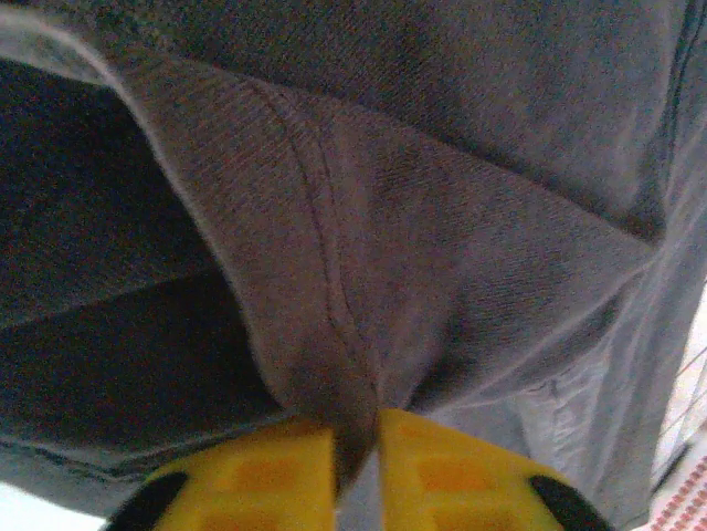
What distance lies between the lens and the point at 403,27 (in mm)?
74

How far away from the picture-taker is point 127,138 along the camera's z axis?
63mm

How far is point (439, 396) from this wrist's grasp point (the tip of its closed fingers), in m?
0.031

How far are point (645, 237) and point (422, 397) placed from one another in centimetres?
7.4

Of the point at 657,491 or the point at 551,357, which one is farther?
the point at 657,491

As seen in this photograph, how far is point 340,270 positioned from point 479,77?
1.80 inches

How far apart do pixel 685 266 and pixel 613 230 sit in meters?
0.131

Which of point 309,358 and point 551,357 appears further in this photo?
point 551,357

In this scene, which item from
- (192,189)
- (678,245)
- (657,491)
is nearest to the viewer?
(192,189)

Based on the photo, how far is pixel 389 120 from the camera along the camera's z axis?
0.258 ft

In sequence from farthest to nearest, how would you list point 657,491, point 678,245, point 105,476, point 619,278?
1. point 657,491
2. point 678,245
3. point 619,278
4. point 105,476

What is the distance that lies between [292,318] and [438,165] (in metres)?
0.041

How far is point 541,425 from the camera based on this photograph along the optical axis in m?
0.164

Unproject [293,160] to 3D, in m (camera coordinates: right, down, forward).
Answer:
(-0.009, -0.016, 0.067)

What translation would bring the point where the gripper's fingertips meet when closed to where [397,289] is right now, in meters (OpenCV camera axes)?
(0.008, -0.030, 0.001)

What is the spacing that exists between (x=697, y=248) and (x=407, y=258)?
181 mm

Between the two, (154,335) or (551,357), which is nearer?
(154,335)

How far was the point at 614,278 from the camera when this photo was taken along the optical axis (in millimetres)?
114

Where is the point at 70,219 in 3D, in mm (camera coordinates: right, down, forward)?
(-41, -7, 63)

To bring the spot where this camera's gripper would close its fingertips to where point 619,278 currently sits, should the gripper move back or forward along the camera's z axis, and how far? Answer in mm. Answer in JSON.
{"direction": "forward", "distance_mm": 21}

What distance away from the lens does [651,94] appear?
106mm

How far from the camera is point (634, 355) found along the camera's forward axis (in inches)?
8.64

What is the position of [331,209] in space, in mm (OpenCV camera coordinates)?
(-3, -10, 75)

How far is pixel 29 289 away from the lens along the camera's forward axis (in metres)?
0.062

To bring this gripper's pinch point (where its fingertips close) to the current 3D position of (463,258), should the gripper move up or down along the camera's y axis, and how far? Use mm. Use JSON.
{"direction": "up", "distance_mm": 36}

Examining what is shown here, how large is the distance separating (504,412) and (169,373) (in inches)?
4.74

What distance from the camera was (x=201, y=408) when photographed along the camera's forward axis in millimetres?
83
